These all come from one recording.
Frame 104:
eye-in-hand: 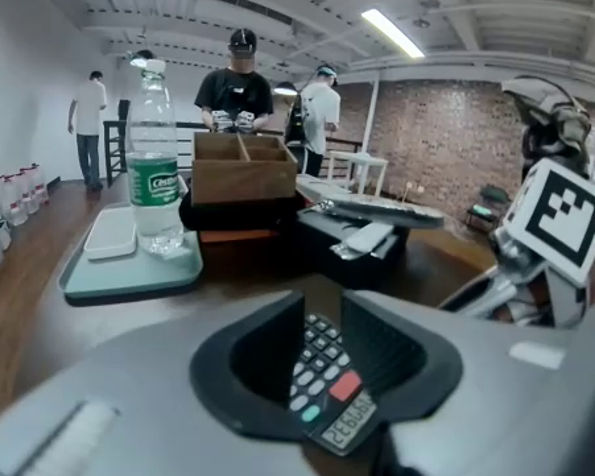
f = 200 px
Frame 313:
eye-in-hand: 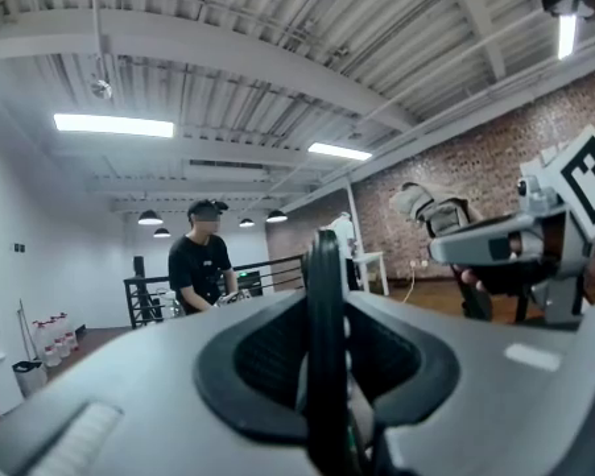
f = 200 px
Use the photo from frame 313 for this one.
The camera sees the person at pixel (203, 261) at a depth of 1.28 m.
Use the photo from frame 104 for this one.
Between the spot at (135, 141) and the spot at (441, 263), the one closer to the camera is the spot at (135, 141).
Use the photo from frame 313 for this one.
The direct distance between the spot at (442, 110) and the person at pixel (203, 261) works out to 4.12 m.
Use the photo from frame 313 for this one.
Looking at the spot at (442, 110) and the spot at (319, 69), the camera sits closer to the spot at (319, 69).
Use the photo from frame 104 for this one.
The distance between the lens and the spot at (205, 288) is 0.29 m.
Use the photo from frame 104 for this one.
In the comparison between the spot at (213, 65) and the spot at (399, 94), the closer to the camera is the spot at (399, 94).
